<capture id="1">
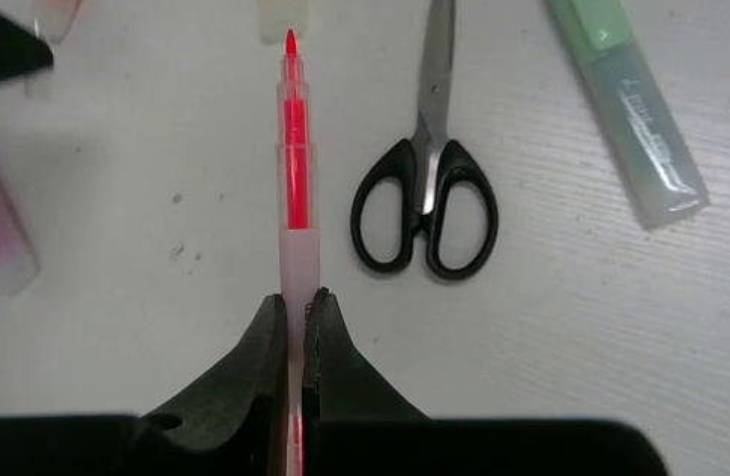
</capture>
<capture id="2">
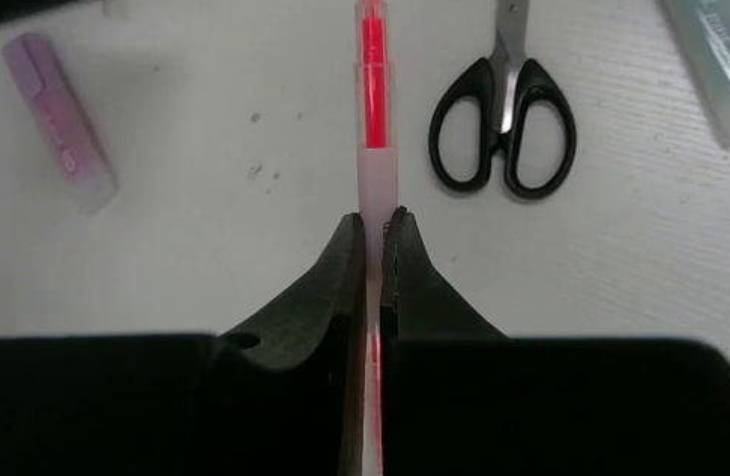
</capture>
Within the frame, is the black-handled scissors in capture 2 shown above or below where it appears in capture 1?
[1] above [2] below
[1]

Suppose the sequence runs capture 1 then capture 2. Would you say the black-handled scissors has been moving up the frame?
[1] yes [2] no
[1]

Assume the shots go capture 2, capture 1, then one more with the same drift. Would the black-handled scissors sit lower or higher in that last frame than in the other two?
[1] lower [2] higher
[1]

